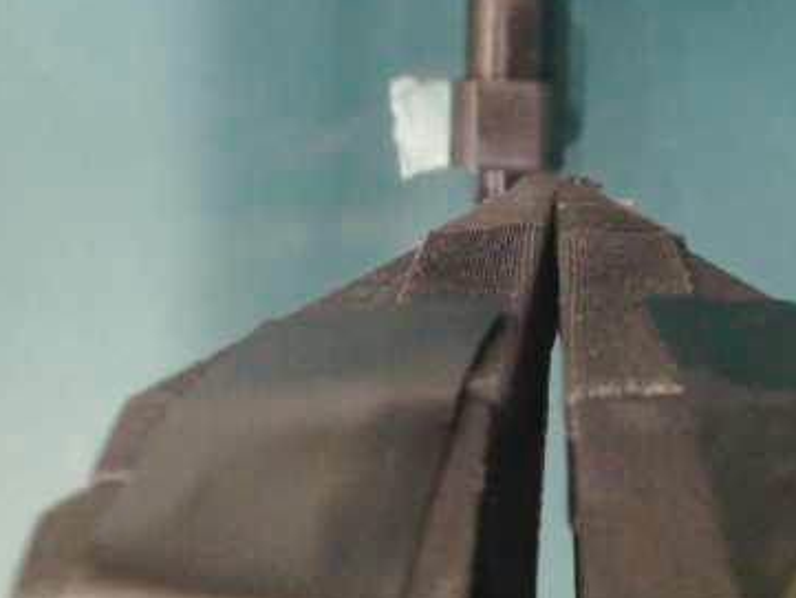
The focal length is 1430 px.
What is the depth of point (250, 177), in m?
0.242
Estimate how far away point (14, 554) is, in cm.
24.9
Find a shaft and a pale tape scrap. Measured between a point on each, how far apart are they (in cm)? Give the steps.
Shaft: at (503, 20), depth ≈ 23.2 cm
Pale tape scrap: at (417, 122), depth ≈ 24.3 cm
Offset across the image ≈ 2.2 cm
Depth offset = 24.3 − 23.2 = 1.1 cm
Total distance = √(offset across the image² + depth offset²) = √(2.2² + 1.1²) = 2.5 cm
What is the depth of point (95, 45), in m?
0.237
